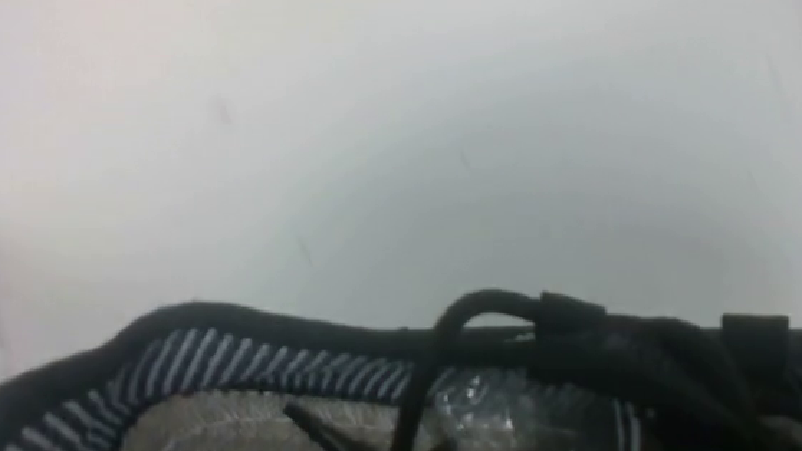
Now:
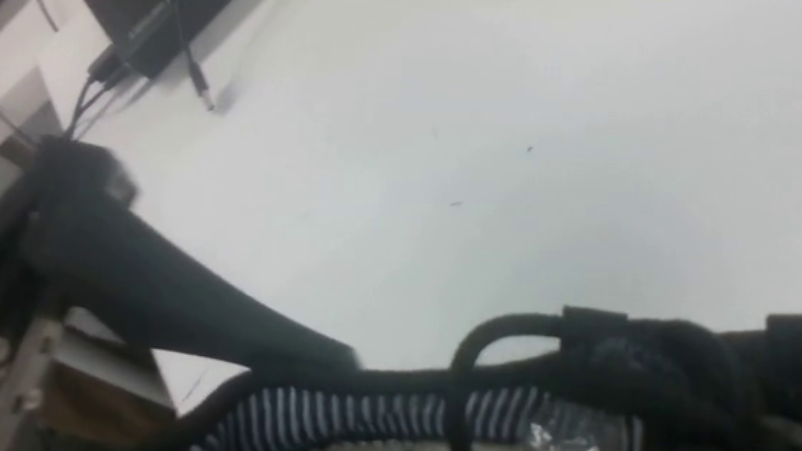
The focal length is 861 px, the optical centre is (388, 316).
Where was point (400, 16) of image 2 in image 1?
out of view
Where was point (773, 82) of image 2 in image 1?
out of view
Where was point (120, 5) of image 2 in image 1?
out of view
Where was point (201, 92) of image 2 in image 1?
out of view
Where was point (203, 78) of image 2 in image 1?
out of view
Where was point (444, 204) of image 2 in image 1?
out of view
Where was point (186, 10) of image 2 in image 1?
out of view
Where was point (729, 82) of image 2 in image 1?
out of view
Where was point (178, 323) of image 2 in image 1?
moved
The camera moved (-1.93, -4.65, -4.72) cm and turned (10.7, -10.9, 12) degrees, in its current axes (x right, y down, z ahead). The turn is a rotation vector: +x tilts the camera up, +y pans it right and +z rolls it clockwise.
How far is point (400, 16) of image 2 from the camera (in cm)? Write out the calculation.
Match in image 1: out of view, so can't triangulate
Estimated depth: about 60.8 cm
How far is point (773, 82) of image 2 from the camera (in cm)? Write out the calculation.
Match in image 1: out of view, so can't triangulate
Estimated depth: about 44.6 cm
